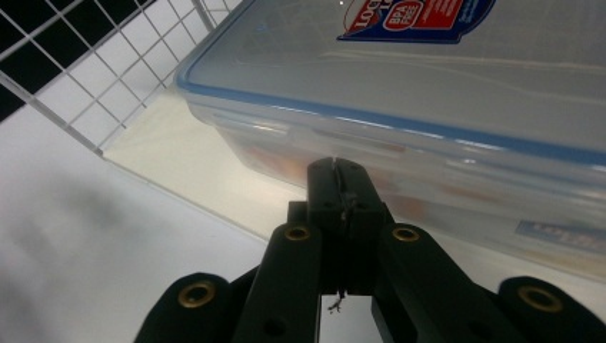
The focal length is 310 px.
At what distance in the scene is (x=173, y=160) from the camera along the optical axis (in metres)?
0.216

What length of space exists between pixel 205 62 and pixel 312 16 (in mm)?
54

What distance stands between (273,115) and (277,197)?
69 millimetres

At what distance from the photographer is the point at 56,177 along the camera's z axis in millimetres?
266

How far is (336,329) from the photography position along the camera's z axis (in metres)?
0.136

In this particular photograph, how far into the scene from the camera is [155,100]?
27.1 cm

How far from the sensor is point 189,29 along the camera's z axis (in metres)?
0.352

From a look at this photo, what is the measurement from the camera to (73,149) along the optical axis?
0.937ft

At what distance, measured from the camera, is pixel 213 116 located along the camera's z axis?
0.443 feet

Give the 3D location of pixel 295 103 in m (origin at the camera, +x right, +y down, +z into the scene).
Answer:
(-0.003, -0.023, 0.108)

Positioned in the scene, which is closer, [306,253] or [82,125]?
[306,253]

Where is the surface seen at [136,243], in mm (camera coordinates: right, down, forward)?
(-107, 47, 199)

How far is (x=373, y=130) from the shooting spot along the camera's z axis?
0.311 feet

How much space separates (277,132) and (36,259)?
22.1 cm

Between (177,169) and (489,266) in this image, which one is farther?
(177,169)

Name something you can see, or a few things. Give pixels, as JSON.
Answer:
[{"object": "clear plastic food container", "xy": [442, 113]}]

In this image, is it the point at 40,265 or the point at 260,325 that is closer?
the point at 260,325

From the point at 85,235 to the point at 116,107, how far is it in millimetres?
140
